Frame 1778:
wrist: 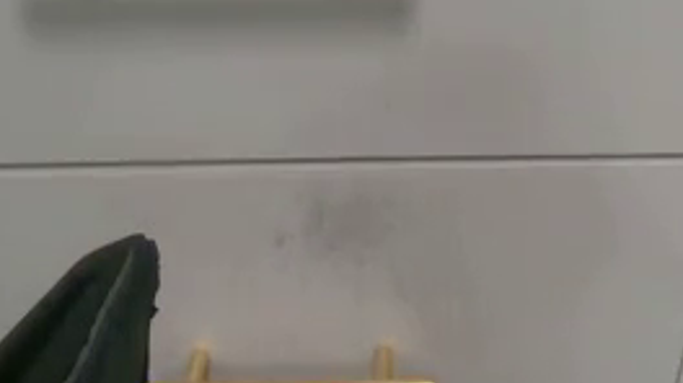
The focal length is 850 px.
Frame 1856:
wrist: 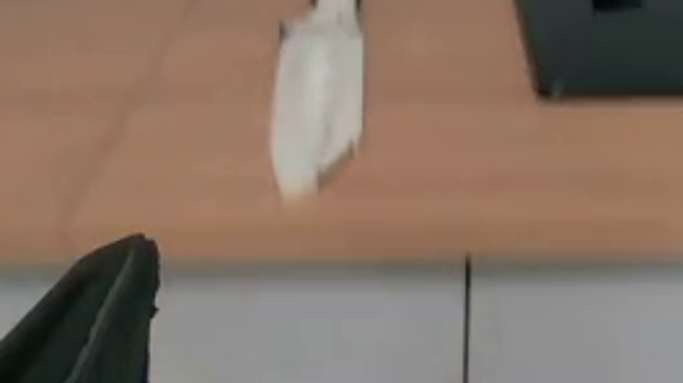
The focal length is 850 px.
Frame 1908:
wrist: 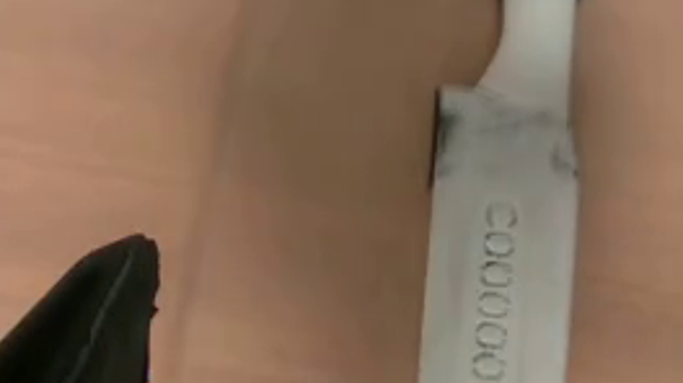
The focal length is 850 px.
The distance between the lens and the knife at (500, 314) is 248 millimeters.
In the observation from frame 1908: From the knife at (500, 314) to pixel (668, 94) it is 104 millimeters.
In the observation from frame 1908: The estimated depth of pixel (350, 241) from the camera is 274 millimeters.
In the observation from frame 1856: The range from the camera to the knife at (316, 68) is 407 millimeters.
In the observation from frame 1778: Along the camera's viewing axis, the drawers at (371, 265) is 392 millimeters out.
